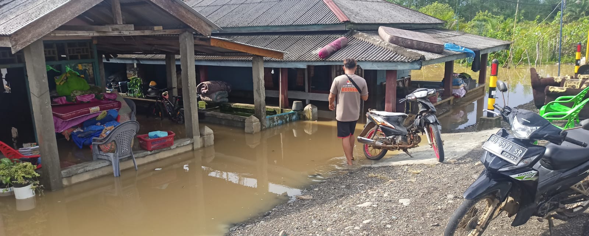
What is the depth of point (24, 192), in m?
6.207
